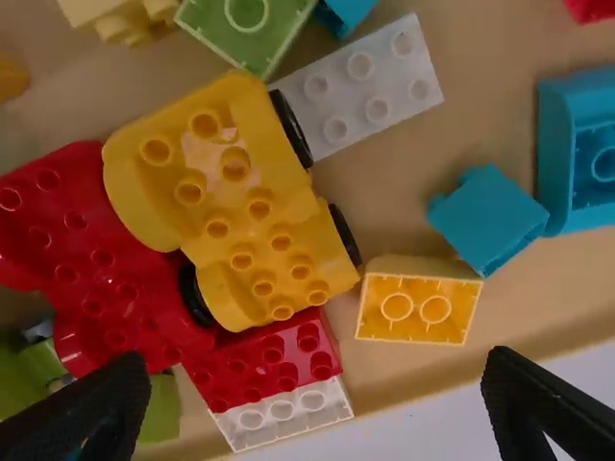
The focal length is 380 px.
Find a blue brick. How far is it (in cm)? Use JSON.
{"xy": [490, 220], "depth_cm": 14.0}
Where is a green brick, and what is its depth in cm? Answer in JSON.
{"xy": [253, 43], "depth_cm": 11.8}
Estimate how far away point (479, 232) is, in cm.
14.1
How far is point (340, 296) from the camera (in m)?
0.175
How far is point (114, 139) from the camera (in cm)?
11.3
